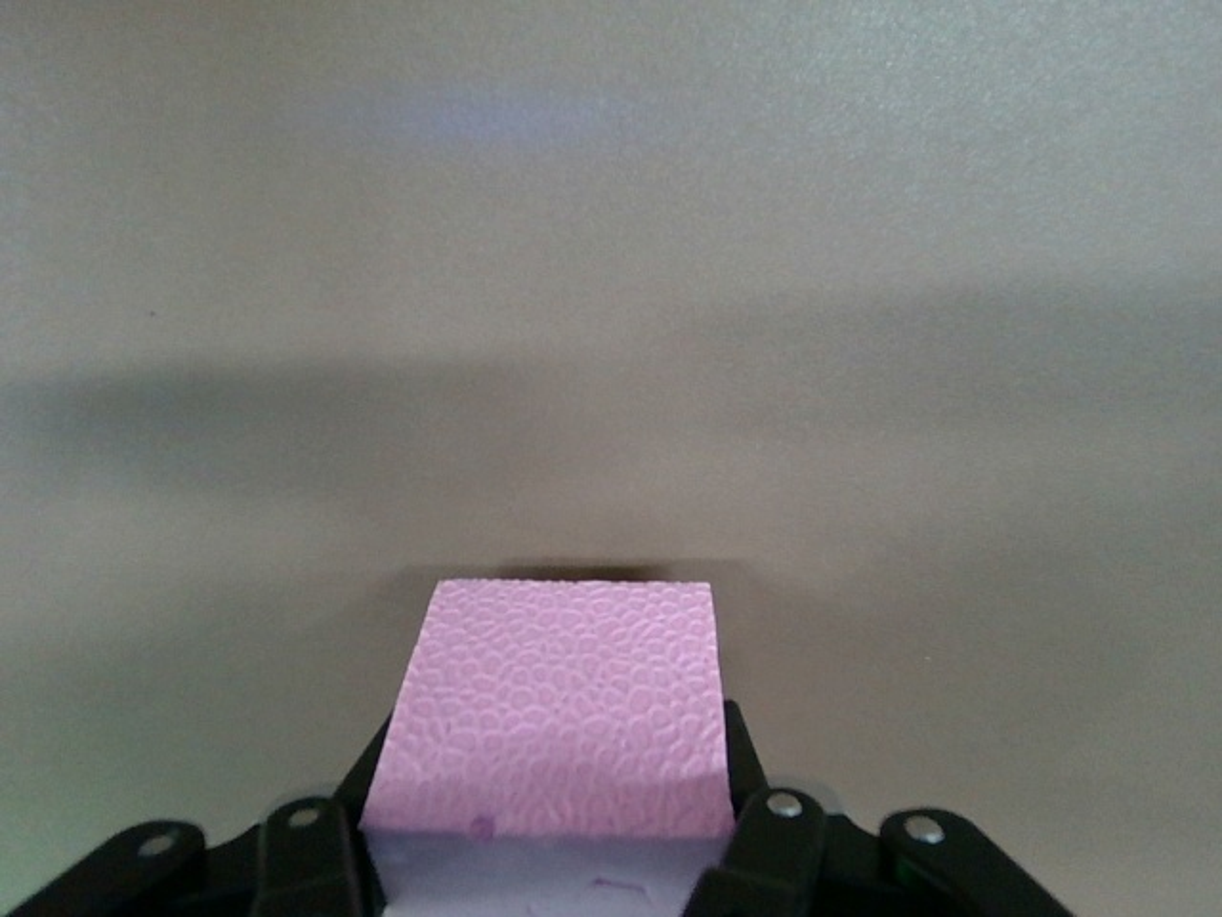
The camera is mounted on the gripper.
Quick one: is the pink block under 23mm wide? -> No.
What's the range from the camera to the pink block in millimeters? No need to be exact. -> The camera is 128mm from the pink block.
